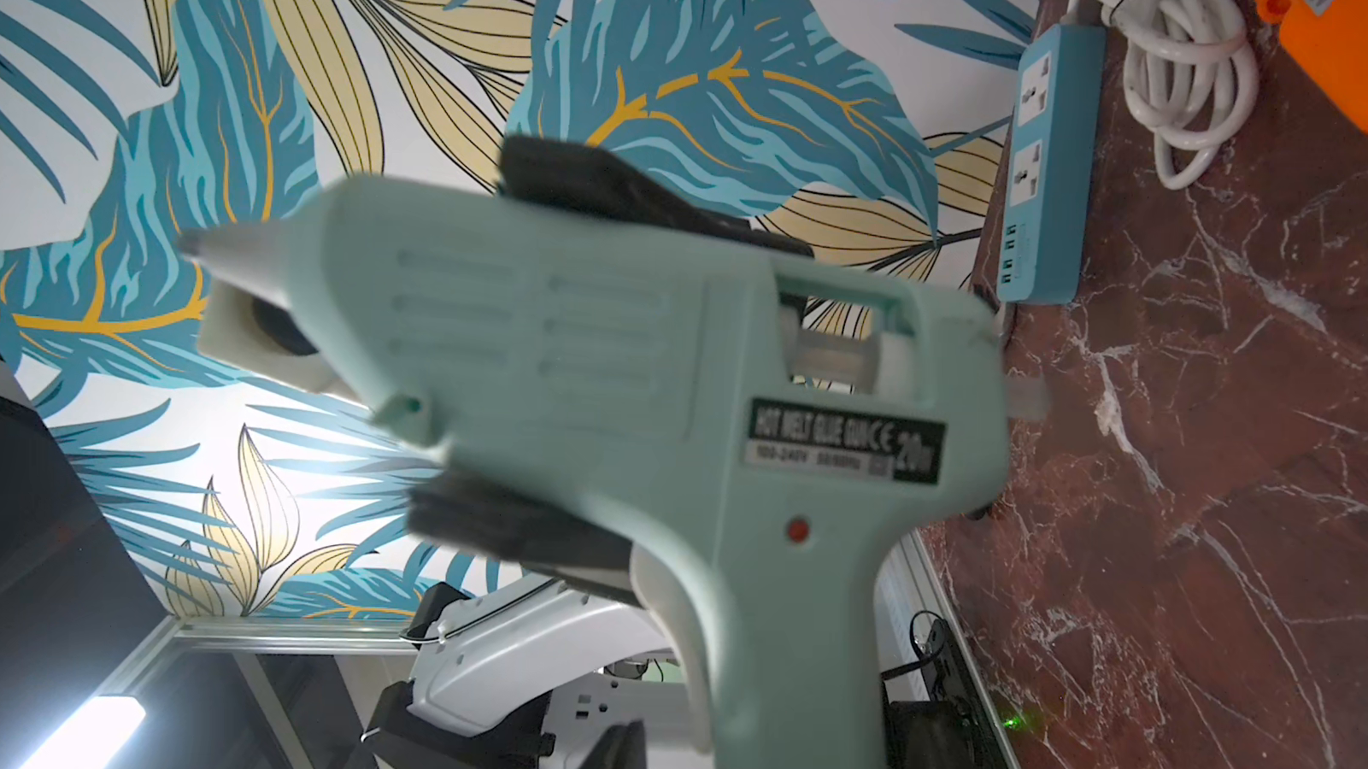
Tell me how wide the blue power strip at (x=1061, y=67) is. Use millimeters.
53 mm
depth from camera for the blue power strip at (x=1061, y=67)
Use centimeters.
35.7 cm
